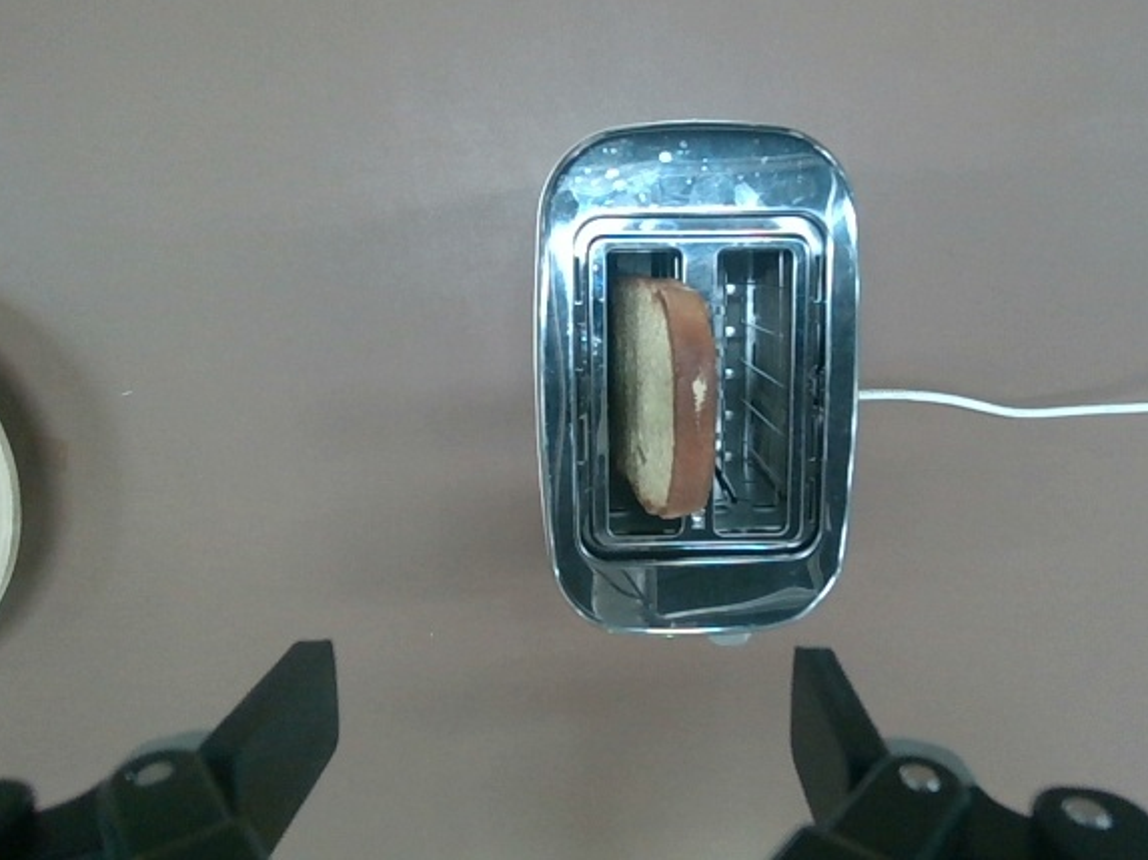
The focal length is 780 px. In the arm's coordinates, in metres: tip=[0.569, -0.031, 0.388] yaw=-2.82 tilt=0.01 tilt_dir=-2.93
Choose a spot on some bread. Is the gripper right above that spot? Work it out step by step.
Bread: pixel (660, 397)
Spot straight below the gripper: (591, 454)
Gap right in the image ≈ 0.030 m
Gap up in the image ≈ 0.032 m
Image right, in the arm's axes = (cos(yaw), sin(yaw)) = (cos(-2.82), sin(-2.82)) = (-0.949, -0.316)
Image up, in the arm's axes = (-sin(yaw), cos(yaw)) = (0.316, -0.949)
Move = gap right × image right + gap up × image up = 0.030 × (-0.949, -0.316) + 0.032 × (0.316, -0.949) = (-0.018, -0.040) m
Target = tip + move = (0.569, -0.031) + (-0.018, -0.040) = (0.551, -0.071) m
Length of the move = √((-0.018)² + (-0.040)²) = 0.044 m
Lined up (within 0.02 m)? 0.044 ≥ 0.02, so no
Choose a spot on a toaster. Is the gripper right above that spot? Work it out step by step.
Toaster: pixel (828, 381)
Spot straight below the gripper: (591, 454)
Gap right in the image ≈ 0.114 m
Gap up in the image ≈ 0.034 m
Image right, in the arm's axes = (cos(yaw), sin(yaw)) = (cos(-2.82), sin(-2.82)) = (-0.949, -0.316)
Image up, in the arm's axes = (-sin(yaw), cos(yaw)) = (0.316, -0.949)
Move = gap right × image right + gap up × image up = 0.114 × (-0.949, -0.316) + 0.034 × (0.316, -0.949) = (-0.097, -0.068) m
Target = tip + move = (0.569, -0.031) + (-0.097, -0.068) = (0.472, -0.099) m
Length of the move = √((-0.097)² + (-0.068)²) = 0.118 m
Lined up (within 0.02 m)? 0.118 ≥ 0.02, so no
